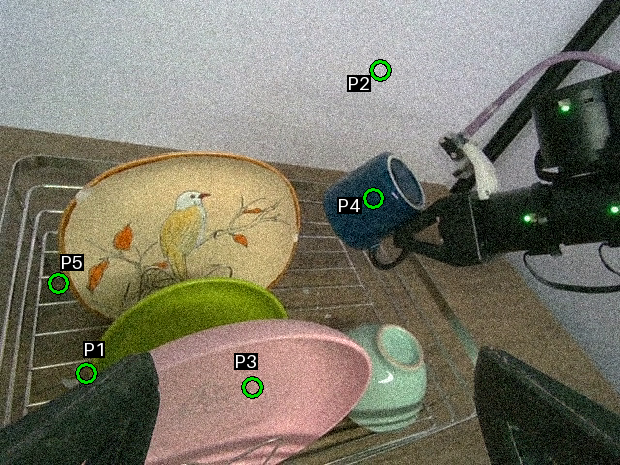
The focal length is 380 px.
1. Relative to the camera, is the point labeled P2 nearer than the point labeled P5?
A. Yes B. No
B.
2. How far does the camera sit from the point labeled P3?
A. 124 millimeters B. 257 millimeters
B.
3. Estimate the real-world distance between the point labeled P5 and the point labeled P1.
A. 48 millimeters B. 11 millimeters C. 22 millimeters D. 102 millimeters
D.
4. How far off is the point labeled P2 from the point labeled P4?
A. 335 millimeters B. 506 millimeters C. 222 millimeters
A.
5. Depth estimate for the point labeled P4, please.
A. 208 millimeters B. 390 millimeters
B.
